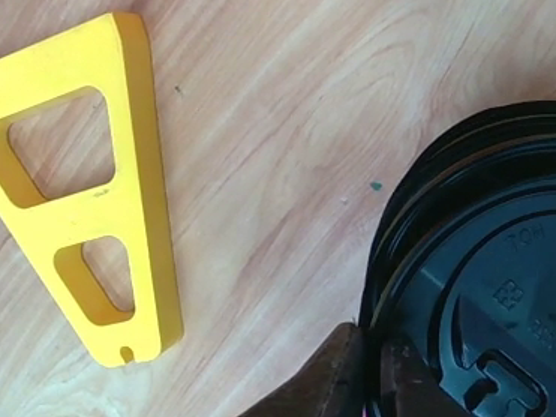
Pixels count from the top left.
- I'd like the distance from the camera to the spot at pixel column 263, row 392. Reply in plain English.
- The distance between the lens and the spot at pixel column 263, row 392 is 262 mm.
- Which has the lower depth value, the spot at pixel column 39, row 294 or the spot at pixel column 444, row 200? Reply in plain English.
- Of the spot at pixel column 444, row 200 and the spot at pixel column 39, row 294, the one nearer the lens is the spot at pixel column 444, row 200.
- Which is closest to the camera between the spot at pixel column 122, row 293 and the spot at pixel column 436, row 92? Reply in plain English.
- Depth-wise, of the spot at pixel column 122, row 293 and the spot at pixel column 436, row 92, the nearer is the spot at pixel column 436, row 92.
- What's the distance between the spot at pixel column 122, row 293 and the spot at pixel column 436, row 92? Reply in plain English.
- The real-world distance between the spot at pixel column 122, row 293 and the spot at pixel column 436, row 92 is approximately 154 mm.
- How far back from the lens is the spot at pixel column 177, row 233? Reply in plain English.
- The z-distance from the camera to the spot at pixel column 177, row 233 is 263 mm.
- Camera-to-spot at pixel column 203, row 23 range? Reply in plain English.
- Judging by eye, the spot at pixel column 203, row 23 is 238 mm from the camera.
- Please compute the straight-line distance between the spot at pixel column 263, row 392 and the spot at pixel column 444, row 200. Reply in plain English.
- The distance from the spot at pixel column 263, row 392 to the spot at pixel column 444, row 200 is 149 mm.
